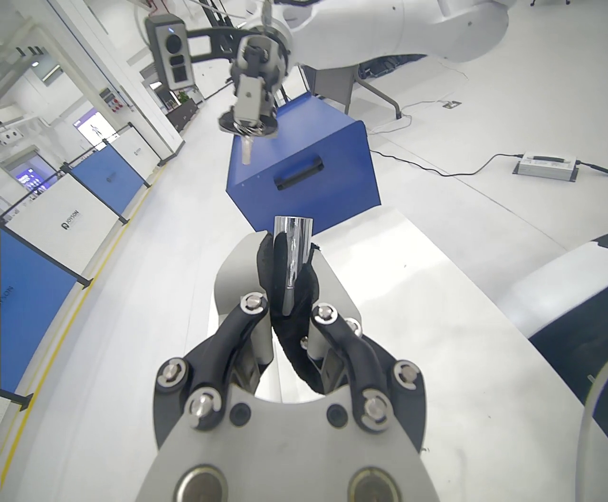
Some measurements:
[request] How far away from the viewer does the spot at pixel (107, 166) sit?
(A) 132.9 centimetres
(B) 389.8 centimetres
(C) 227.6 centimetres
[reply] (B) 389.8 centimetres
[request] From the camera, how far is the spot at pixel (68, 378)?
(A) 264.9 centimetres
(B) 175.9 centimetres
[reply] (B) 175.9 centimetres
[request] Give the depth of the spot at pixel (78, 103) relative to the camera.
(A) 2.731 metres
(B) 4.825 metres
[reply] (B) 4.825 metres
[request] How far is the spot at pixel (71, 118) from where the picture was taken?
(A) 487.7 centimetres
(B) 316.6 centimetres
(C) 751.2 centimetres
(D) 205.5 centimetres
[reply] (A) 487.7 centimetres
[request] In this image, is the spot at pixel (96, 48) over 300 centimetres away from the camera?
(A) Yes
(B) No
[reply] (A) Yes
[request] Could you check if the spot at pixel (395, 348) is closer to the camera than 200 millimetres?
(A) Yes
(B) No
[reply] (B) No
